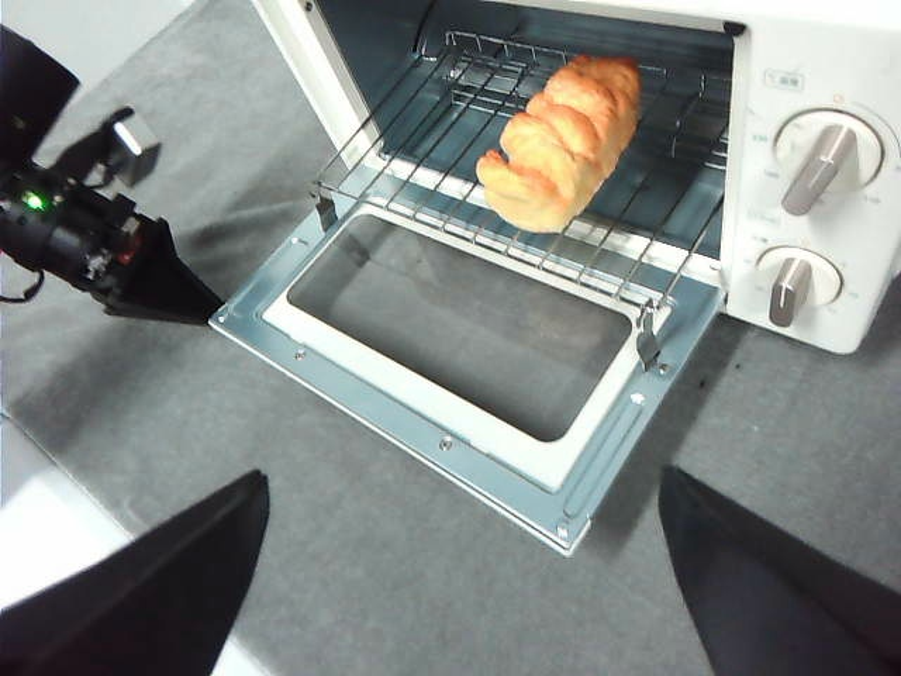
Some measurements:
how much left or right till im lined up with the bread right 52 millimeters
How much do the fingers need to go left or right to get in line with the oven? right 33 millimeters
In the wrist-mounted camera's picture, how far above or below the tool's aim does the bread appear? up 46 millimeters
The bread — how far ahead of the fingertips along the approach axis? approximately 233 millimeters
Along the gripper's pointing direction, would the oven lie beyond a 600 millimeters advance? no
